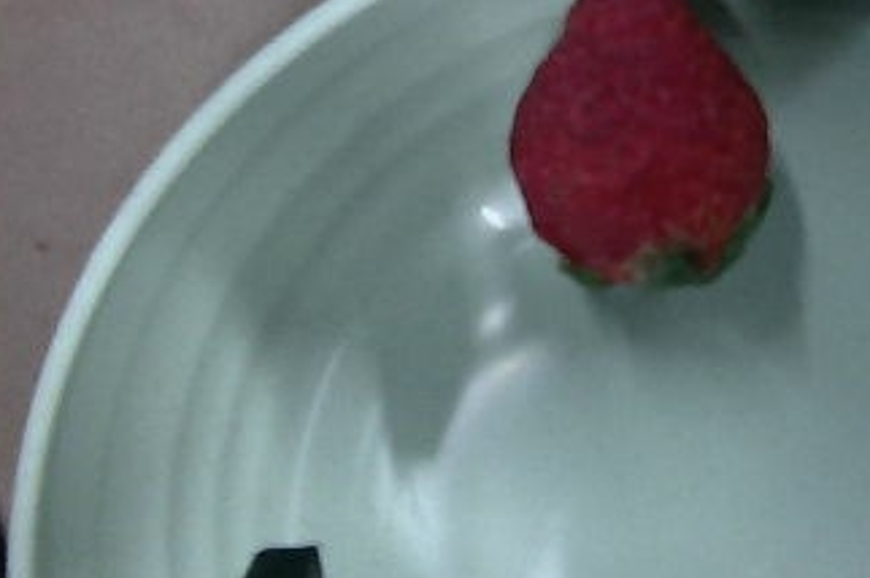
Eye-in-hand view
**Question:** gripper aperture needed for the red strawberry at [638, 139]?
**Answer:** 3.0 centimetres

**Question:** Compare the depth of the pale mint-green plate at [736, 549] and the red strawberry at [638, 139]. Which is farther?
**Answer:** the pale mint-green plate

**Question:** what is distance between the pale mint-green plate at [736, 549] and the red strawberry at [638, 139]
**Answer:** 7.2 centimetres

